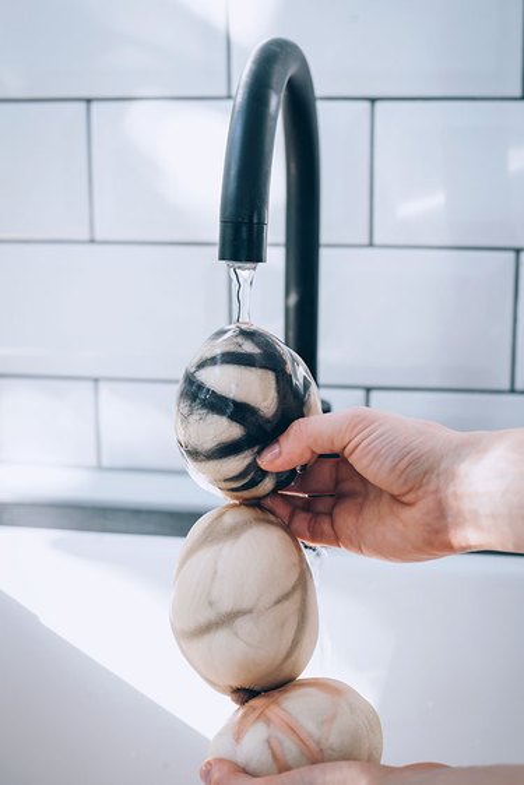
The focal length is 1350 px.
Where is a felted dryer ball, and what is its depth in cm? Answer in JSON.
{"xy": [243, 602], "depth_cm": 64.1}
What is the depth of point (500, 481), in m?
0.702
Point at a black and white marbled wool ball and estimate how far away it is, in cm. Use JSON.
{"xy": [241, 408], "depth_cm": 63.3}
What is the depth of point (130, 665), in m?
0.944
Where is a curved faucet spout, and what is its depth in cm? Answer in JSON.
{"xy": [255, 175], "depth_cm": 64.8}
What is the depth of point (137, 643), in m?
0.950
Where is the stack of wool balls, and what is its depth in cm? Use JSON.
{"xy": [255, 567], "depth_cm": 64.8}
